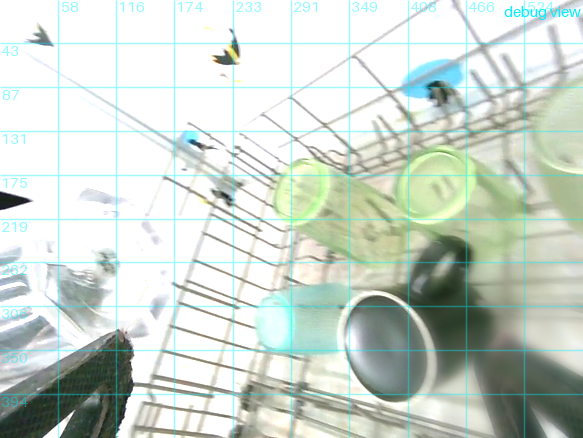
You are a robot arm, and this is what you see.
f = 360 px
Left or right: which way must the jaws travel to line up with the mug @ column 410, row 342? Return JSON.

{"result": "right"}

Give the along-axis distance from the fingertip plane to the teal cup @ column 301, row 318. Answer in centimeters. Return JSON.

{"result_cm": 18.8}

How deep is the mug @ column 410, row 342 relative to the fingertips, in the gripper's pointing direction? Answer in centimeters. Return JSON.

{"result_cm": 10.6}

